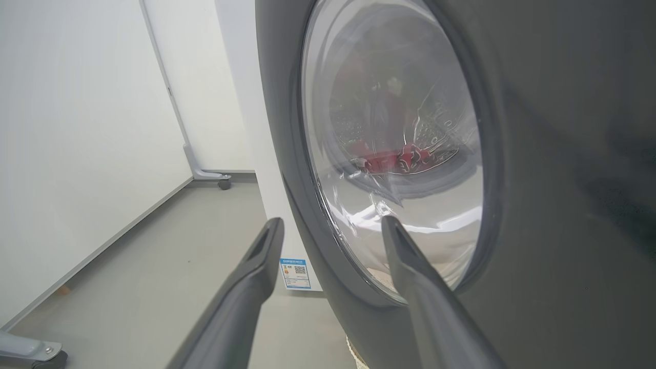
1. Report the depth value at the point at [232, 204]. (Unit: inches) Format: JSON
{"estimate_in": 42.6}
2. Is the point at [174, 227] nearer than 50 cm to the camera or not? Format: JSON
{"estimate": false}
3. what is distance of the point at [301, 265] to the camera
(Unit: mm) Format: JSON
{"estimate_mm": 576}
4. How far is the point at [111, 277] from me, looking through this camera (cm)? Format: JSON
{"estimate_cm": 75.2}
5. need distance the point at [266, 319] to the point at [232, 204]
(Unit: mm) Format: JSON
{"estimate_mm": 604}
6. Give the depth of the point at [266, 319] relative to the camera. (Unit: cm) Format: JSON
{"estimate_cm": 58.5}
